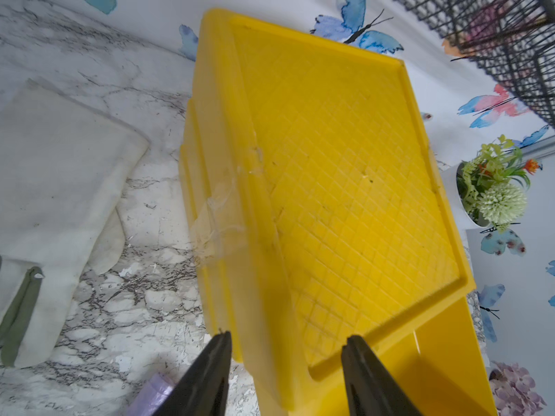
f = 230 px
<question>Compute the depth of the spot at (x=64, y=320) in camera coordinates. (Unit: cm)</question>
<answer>23.6 centimeters</answer>
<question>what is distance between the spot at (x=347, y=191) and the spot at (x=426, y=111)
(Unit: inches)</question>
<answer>17.6 inches</answer>
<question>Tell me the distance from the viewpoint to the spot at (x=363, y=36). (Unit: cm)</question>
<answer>33.5 centimeters</answer>
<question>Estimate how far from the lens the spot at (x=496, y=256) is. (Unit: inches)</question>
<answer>23.2 inches</answer>
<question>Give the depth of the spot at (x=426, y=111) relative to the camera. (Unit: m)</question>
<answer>0.471 meters</answer>
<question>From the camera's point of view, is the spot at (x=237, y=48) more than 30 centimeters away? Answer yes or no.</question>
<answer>No</answer>
